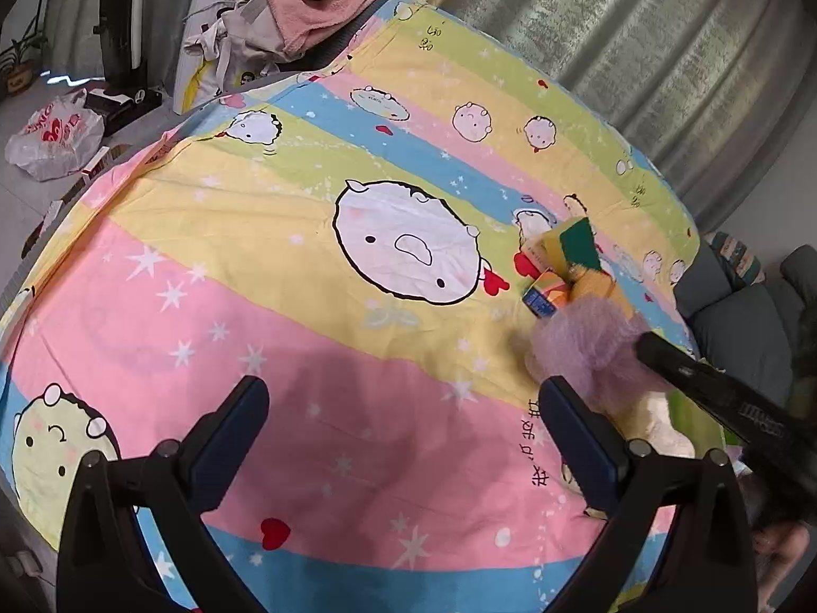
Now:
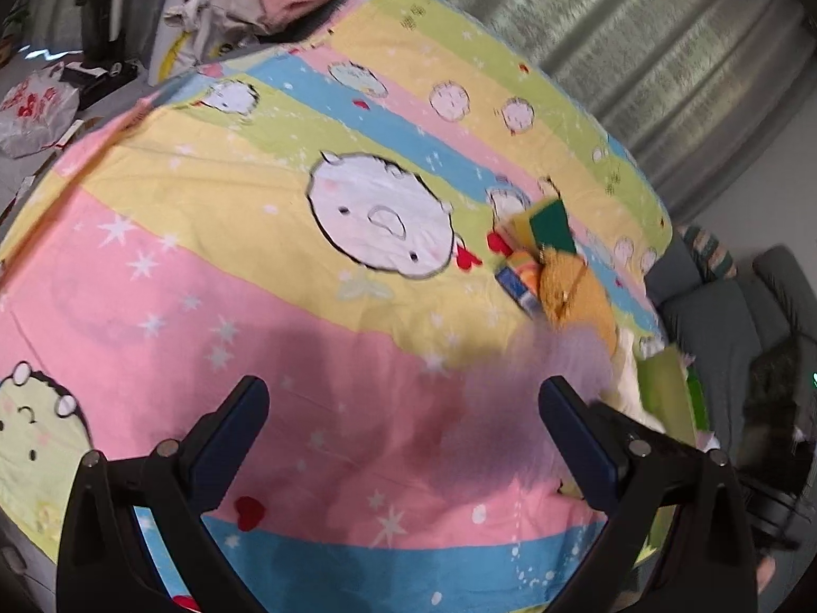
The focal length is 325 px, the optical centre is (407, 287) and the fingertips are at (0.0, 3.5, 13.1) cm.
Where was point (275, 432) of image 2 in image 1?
[300, 456]
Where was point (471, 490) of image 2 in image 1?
[495, 514]
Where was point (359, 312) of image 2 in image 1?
[386, 340]
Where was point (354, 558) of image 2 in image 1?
[375, 579]
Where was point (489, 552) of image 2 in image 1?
[511, 574]
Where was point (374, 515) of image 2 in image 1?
[398, 538]
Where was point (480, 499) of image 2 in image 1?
[504, 522]
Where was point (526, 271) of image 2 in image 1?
[553, 292]
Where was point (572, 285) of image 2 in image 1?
[601, 302]
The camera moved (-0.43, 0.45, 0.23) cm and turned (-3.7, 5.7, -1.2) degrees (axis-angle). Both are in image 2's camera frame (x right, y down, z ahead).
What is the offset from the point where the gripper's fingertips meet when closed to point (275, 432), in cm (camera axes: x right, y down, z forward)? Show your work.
In image 1: (300, 456)
Lens distortion: too large to triangulate
Estimated depth: about 13.3 cm
Right of the camera: about -6.2 cm
Down from the camera: about 6.8 cm
From the fingertips = (right, down, depth) - fingertips = (-6.2, 6.8, 13.3) - (0.0, 3.5, 13.1) = (-6.2, 3.3, 0.2) cm
Between the fingers? no
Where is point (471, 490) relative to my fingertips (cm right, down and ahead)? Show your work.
In image 1: (495, 514)
Lens distortion: too large to triangulate
Estimated depth: about 16.3 cm
Right of the camera: about 3.8 cm
Down from the camera: about 12.1 cm
From the fingertips = (right, down, depth) - fingertips = (3.8, 12.1, 16.3) - (0.0, 3.5, 13.1) = (3.8, 8.6, 3.2) cm
Between the fingers? no
